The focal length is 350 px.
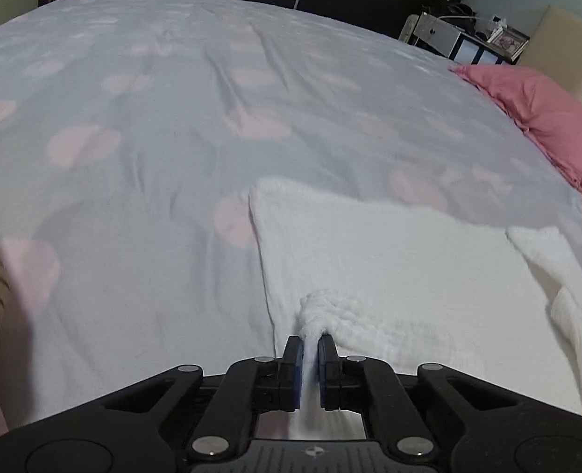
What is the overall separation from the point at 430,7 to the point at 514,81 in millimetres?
1054

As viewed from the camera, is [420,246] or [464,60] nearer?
[420,246]

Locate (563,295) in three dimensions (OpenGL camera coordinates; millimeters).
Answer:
(246, -50, -241)

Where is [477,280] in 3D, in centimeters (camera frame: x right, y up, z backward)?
(15.7, -3.6, -26.3)

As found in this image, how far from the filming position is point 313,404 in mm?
136

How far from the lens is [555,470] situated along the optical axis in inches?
1.41

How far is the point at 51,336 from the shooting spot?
5.78 inches

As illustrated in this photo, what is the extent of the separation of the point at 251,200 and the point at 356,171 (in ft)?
0.40

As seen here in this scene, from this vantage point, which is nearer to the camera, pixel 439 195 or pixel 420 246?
pixel 420 246

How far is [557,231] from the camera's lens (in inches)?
14.34

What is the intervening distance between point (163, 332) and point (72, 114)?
0.27m

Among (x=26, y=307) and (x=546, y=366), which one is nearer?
(x=26, y=307)

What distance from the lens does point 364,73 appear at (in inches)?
23.40

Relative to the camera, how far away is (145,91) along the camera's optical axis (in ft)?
1.14

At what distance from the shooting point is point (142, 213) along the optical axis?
22.3 cm

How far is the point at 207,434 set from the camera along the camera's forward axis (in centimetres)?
6.0

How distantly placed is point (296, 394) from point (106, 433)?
0.179ft

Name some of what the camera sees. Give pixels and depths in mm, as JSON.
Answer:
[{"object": "white garment", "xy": [406, 271], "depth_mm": 247}]
